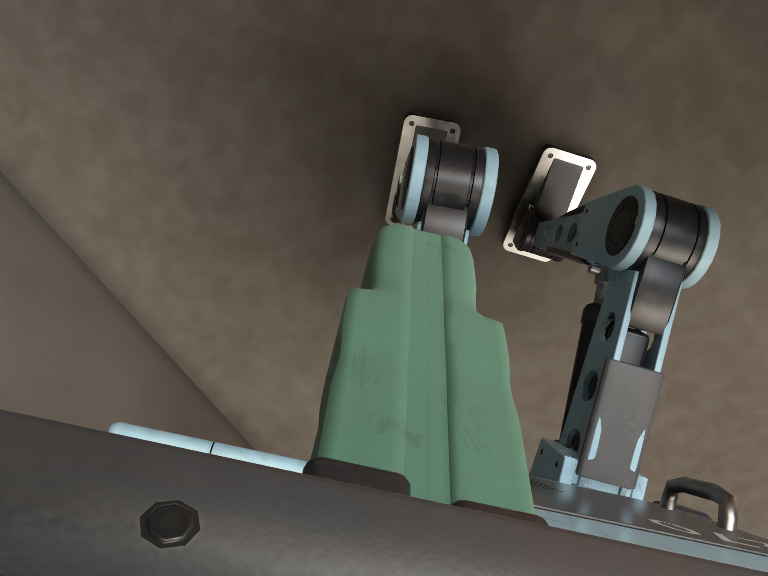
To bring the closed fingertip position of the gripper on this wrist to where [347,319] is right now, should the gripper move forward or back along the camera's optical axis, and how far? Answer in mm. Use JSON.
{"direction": "back", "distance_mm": 41}

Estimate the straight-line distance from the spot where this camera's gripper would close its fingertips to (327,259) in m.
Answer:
1.130

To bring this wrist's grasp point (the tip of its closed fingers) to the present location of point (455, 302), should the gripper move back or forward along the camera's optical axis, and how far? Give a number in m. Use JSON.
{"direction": "back", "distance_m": 0.029}

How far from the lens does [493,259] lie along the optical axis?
4.133ft

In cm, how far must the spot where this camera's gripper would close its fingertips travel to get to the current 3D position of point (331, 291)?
116.2

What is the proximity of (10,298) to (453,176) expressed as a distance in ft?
2.576

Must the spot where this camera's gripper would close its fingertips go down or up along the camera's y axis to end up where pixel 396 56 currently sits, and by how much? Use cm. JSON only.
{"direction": "up", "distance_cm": 35.3}

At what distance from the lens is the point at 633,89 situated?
1.097 meters

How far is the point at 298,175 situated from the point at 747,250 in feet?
2.578

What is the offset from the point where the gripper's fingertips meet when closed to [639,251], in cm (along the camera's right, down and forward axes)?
(25.5, -3.4, 57.3)

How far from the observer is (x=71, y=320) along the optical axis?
3.969 ft

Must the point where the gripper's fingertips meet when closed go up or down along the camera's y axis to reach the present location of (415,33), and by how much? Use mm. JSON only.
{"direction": "up", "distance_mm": 382}

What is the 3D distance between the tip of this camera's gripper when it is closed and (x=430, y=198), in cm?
56.6

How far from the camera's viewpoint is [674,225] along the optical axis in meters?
0.722

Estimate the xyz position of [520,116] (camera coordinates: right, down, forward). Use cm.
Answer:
(21.8, -27.3, 112.7)

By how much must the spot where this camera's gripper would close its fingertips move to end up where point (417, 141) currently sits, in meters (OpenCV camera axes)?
(0.027, -0.144, 0.562)

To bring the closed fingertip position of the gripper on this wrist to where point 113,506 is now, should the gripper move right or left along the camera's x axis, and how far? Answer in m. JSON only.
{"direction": "left", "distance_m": 0.029}

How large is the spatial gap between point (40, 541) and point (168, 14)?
1.150 metres

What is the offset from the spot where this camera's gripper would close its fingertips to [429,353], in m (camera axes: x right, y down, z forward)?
(0.000, 0.014, -0.043)

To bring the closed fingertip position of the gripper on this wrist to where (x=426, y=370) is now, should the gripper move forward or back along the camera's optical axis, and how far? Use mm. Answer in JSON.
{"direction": "back", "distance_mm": 46}
